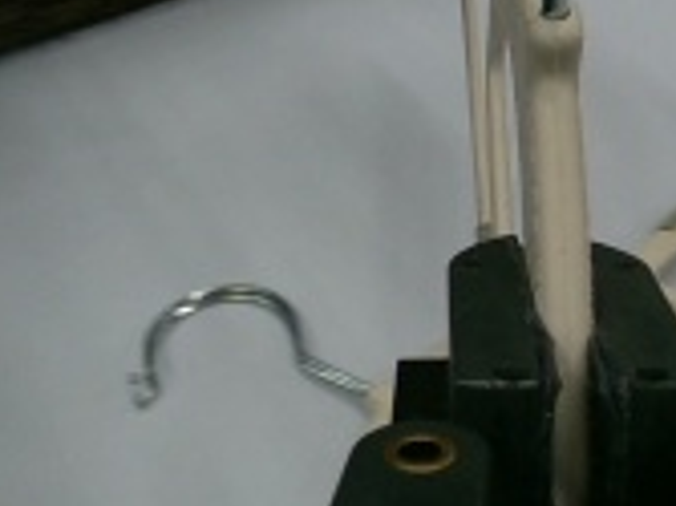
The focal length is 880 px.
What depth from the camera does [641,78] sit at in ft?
1.177

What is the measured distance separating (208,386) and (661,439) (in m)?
0.212

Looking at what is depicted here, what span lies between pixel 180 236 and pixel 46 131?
3.55 inches

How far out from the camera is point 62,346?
0.291m

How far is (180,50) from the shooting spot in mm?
403

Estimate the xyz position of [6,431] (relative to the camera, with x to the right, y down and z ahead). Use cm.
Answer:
(-9.5, 5.2, 27.1)

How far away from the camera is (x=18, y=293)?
310 millimetres

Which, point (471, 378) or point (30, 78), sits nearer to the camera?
point (471, 378)

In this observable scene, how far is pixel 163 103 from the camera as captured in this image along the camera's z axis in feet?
1.237

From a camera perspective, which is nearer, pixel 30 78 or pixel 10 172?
pixel 10 172

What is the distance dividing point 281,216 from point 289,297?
0.039 meters

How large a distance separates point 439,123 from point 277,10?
4.52 inches

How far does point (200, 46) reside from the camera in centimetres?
40.3

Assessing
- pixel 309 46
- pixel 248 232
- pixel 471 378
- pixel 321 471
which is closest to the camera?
pixel 471 378

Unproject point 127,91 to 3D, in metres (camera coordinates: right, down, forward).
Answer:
(-0.086, -0.068, 0.385)

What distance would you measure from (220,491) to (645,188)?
0.598ft

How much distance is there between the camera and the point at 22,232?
33.1 cm

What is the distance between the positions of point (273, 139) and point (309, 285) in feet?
0.262

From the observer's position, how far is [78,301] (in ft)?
0.996

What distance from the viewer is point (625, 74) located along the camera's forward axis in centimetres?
36.1

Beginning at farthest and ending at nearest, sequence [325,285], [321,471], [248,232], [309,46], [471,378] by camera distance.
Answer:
[309,46] → [248,232] → [325,285] → [321,471] → [471,378]

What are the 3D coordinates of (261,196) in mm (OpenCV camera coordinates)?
(-27, -21, 331)

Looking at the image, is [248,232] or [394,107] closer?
[248,232]
